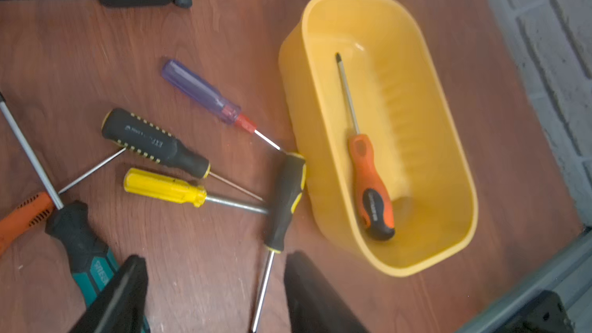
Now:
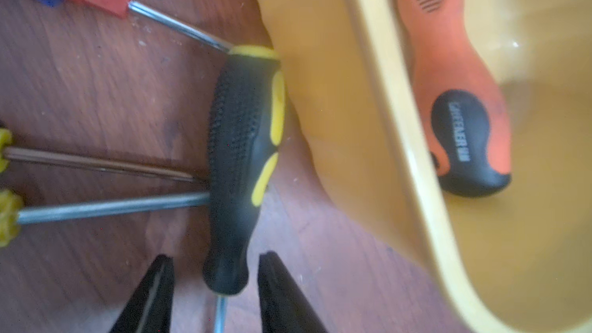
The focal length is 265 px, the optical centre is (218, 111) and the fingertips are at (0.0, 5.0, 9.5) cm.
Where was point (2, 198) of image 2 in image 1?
[202, 188]
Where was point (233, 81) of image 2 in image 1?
[288, 164]
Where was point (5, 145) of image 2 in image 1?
[209, 169]
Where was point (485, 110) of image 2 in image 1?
[381, 198]
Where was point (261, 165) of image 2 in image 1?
[295, 196]
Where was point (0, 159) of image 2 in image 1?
[207, 173]
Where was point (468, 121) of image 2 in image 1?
[376, 202]
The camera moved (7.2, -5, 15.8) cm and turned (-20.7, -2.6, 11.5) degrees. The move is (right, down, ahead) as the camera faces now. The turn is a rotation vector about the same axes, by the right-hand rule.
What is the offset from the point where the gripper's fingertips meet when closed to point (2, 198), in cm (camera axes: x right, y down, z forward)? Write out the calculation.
In image 1: (202, 188)
Lens distortion: small
With the camera's turn undone = (202, 188) rotated by (20.7, 2.6, -11.5) degrees = (220, 91)
Disparity in x = 220 - 2 = 218 px
Pixels from centre = 220 - 218 = 2 px
Depth = (focal length × move right - pixels from centre × move ahead) / disparity = (265 × 7.2 - 2 × 15.8) / 218 = (1908 - 31.6) / 218 = 1876.4 / 218 = 8.6 cm
Right of the camera ≈ -7.0 cm
Down from the camera ≈ 2.6 cm
Offset = (right, down, depth) - fingertips = (-7.0, 2.6, 8.6) - (0.0, 5.0, 9.5) = (-7.0, -2.4, -0.9) cm
Between the fingers? no
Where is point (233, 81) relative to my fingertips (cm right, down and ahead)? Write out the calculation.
In image 1: (288, 164)
Lens distortion: small
With the camera's turn undone = (288, 164) rotated by (20.7, 2.6, -11.5) degrees = (301, 51)
Disparity in x = 301 - 233 = 68 px
Pixels from centre = 301 - 218 = 83 px
Depth = (focal length × move right - pixels from centre × move ahead) / disparity = (265 × 7.2 - 83 × 15.8) / 68 = (1908 - 1311.4) / 68 = 596.6 / 68 = 8.8 cm
Right of the camera = (x - centre x) × depth / focal length = (233 - 218) × 8.8 / 265 = 0.5 cm
Down from the camera = (y - centre y) × depth / focal length = (81 - 111) × 8.8 / 265 = -1.0 cm
Offset = (right, down, depth) - fingertips = (0.5, -1.0, 8.8) - (0.0, 5.0, 9.5) = (0.5, -6.0, -0.7) cm
Between the fingers? no
